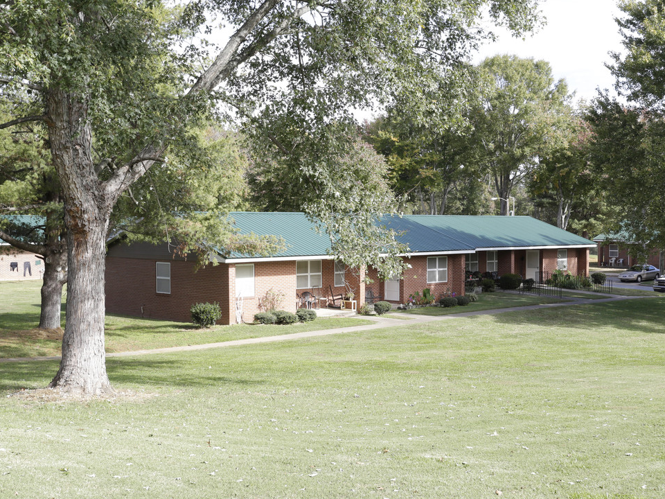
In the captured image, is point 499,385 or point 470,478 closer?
point 470,478

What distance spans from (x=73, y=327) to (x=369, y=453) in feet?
22.1

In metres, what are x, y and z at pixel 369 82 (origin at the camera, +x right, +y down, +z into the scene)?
(0.77, -3.44, 13.31)

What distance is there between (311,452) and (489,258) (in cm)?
3724

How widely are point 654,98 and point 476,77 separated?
67.5 ft

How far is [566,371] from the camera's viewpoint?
16642 millimetres

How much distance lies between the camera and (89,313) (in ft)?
39.8

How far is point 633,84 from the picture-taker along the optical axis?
31.3 m

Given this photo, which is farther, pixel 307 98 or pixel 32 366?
pixel 32 366

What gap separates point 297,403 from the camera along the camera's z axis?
12.0 meters

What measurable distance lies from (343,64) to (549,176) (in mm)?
47751

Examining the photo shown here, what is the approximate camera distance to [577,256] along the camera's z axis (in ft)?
156

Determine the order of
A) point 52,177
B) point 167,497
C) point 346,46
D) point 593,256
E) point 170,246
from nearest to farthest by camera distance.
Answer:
point 167,497
point 346,46
point 52,177
point 170,246
point 593,256

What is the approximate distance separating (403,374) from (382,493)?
384 inches

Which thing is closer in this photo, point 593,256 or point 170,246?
point 170,246

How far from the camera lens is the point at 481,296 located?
126 feet

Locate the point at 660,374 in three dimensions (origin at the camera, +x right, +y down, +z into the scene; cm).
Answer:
(824, 314, 1604)

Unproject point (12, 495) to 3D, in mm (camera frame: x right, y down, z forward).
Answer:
(-2961, 2271, 6045)

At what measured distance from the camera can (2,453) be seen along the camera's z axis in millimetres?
7340

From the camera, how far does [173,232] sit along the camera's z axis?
23.2 meters

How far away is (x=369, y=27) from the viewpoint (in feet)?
39.9

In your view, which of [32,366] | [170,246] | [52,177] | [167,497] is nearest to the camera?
[167,497]

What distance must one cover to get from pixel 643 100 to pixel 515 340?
1565cm
